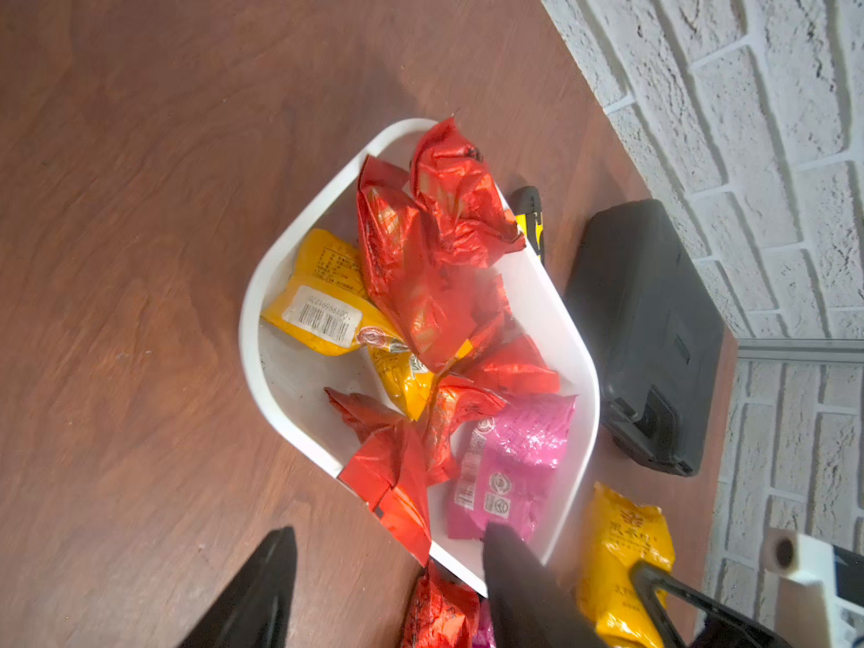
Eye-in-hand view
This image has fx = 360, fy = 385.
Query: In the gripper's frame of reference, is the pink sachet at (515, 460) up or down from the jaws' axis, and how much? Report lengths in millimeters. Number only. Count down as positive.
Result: 93
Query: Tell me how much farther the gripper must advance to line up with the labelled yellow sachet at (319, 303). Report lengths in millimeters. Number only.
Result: 103
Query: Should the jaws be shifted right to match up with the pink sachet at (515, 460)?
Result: Yes
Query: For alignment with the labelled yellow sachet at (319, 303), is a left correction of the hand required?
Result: Yes
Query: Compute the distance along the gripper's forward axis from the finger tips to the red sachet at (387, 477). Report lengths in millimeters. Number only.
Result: 46
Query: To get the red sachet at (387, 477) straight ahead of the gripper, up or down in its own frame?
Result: down
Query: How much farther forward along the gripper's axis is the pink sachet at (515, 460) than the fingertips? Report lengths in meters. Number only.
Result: 0.117
